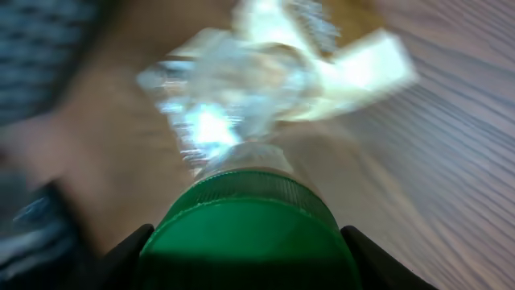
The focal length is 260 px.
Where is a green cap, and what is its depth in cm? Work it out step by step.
Location: (245, 236)
Edge pixels: (156, 229), (338, 229)
Size in pixels = 338 − 156 = 182 px
Real size ≈ 4.7 cm
Depth = focal length × real size / size in pixels = 260 × 4.7 / 182 = 6.7 cm
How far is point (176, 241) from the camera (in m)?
0.066
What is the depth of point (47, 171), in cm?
47.8
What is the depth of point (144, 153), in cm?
36.9
